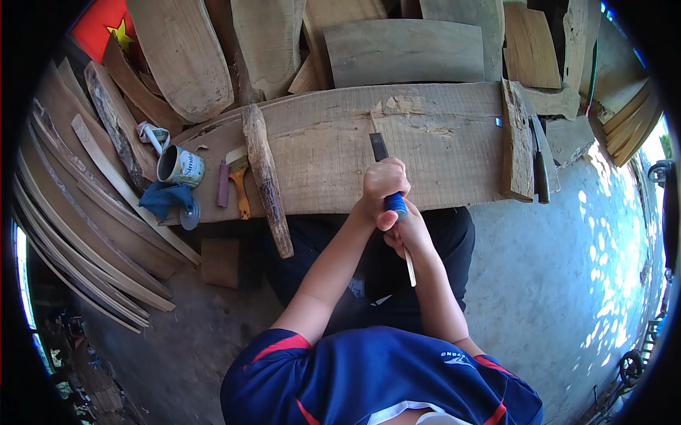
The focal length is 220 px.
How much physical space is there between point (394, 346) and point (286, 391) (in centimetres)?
17.0

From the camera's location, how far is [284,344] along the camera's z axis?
0.243 meters

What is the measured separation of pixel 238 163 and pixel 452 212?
55.0cm

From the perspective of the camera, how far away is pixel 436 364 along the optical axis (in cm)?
22.0

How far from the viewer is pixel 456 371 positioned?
200 mm

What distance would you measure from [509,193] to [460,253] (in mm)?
186

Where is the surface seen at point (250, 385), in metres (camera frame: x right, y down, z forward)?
(-0.095, 0.168, 0.156)

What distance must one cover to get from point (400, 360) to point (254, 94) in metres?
0.753

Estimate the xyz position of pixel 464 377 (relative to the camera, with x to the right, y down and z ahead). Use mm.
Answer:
(150, 199, 188)

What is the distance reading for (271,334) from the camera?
10.44 inches

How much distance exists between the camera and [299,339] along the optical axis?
271mm

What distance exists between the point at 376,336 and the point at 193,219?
0.545 m

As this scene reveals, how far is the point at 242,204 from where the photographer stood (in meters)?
0.482

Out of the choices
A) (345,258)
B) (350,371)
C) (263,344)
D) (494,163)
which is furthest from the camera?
(494,163)

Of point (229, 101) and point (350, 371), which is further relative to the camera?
point (229, 101)

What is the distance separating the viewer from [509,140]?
38.5cm

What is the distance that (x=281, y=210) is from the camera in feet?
1.452

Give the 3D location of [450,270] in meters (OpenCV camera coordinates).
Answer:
(0.253, 0.123, 0.465)

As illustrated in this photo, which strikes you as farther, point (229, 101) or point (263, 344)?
point (229, 101)

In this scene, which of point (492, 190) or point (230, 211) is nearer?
point (492, 190)

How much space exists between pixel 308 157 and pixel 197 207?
343 mm

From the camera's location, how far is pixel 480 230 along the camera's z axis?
2.289ft

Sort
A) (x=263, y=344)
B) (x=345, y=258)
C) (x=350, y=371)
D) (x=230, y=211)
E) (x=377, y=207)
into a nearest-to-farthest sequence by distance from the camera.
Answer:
(x=350, y=371)
(x=263, y=344)
(x=377, y=207)
(x=345, y=258)
(x=230, y=211)
